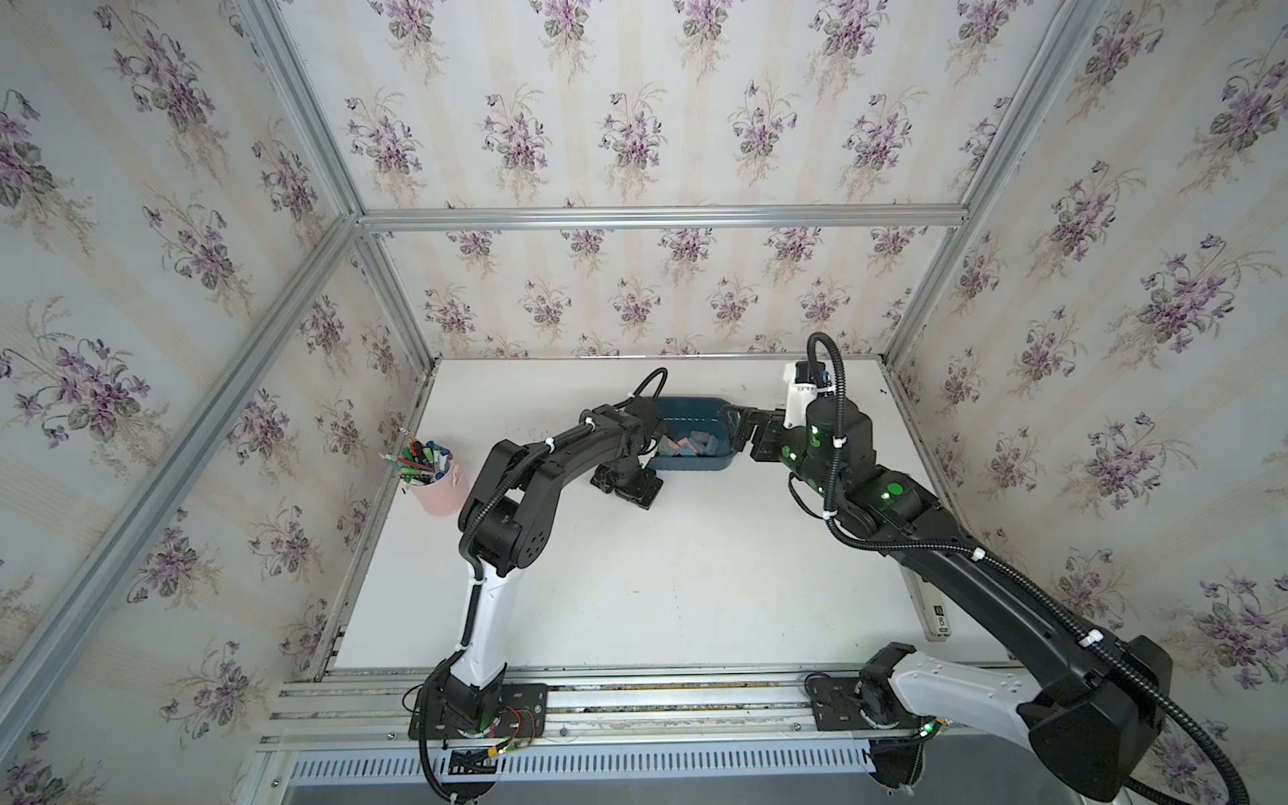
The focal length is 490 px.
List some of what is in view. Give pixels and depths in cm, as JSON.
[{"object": "white slotted cable duct", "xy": [308, 768], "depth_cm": 69.5}, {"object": "aluminium mounting rail", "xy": [356, 708], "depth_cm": 75.1}, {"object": "coloured pens in cup", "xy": [420, 463], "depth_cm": 90.2}]
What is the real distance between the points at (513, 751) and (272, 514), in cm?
51.3
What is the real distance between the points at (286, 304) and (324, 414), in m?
0.216
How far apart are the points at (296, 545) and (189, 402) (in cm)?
29.5
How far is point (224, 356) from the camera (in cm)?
67.7
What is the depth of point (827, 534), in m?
0.546
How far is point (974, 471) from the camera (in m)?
0.990
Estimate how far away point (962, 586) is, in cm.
47.1
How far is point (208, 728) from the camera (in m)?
0.639
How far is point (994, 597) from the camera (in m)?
0.448
